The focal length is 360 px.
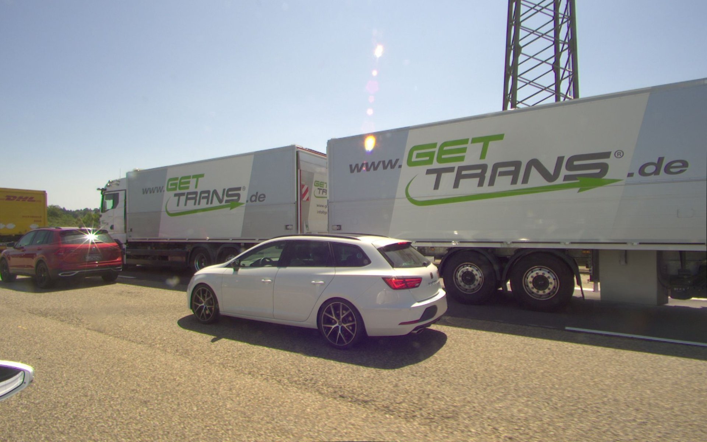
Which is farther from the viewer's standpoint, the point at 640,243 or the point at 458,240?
the point at 458,240

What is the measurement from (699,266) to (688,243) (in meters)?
0.82

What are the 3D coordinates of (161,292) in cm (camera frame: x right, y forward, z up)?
(-473, 889, -154)

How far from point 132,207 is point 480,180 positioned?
1246 cm

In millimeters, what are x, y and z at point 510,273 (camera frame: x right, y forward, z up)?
(3131, 7231, -884)

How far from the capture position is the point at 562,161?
20.9 feet

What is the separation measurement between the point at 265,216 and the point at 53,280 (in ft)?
19.3

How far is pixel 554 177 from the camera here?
21.0ft

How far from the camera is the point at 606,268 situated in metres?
6.54

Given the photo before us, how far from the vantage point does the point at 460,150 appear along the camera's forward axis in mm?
7261

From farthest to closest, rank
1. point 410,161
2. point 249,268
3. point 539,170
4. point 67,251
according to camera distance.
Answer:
point 67,251 → point 410,161 → point 539,170 → point 249,268

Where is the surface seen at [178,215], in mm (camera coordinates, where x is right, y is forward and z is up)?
(-5811, 12001, 398)

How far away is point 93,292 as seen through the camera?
9067mm

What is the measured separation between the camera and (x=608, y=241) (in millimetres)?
5990

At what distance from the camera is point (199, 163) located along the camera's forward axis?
1146cm

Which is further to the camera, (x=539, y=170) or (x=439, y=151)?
(x=439, y=151)

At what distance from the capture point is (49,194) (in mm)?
23297

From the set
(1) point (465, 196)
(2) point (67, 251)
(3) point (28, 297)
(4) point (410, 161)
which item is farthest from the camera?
(2) point (67, 251)

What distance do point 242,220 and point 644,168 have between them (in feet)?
30.1

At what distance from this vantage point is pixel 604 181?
19.8ft

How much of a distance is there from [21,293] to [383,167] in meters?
9.29

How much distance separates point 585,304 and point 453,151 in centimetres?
400

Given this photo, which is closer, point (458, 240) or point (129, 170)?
point (458, 240)
